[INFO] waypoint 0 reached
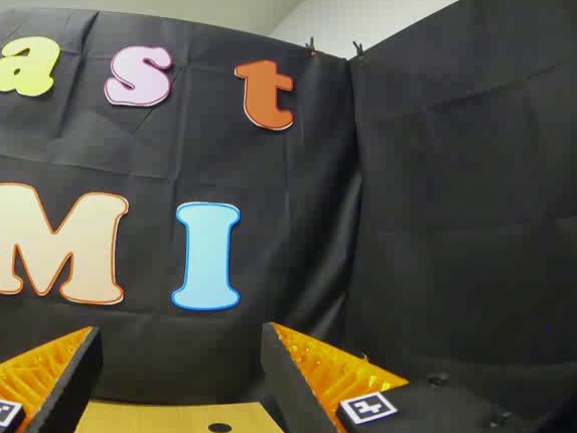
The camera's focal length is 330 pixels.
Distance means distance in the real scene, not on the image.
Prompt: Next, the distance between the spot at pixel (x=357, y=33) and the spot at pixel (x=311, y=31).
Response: Approximately 0.52 meters

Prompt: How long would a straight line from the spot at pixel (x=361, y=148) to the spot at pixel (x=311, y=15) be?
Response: Approximately 1.57 meters

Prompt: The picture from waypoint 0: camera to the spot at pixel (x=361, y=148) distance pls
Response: Approximately 1.11 meters

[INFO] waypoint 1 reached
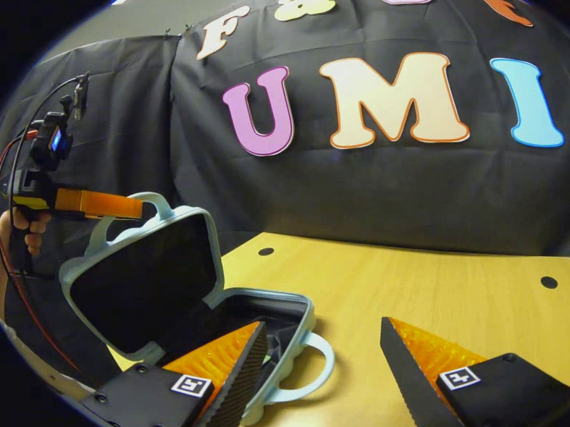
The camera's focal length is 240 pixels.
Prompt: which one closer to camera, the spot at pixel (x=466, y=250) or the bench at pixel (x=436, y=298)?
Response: The bench at pixel (x=436, y=298)

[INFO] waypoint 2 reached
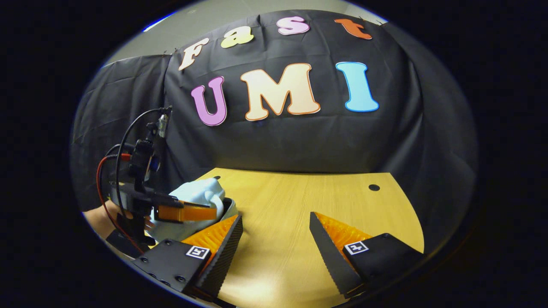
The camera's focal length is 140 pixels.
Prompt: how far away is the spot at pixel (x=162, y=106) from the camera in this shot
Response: Approximately 0.79 meters

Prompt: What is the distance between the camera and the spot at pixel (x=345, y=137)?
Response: Approximately 0.58 meters

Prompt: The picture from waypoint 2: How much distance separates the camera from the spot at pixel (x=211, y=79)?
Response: Approximately 0.63 meters

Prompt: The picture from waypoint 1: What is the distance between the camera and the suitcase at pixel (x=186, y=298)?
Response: Approximately 0.39 meters

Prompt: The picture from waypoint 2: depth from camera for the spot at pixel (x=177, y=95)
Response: Approximately 0.73 meters

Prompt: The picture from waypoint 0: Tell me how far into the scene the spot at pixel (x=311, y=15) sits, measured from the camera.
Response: Approximately 1.93 meters

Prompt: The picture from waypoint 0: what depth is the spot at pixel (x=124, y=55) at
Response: Approximately 0.76 meters

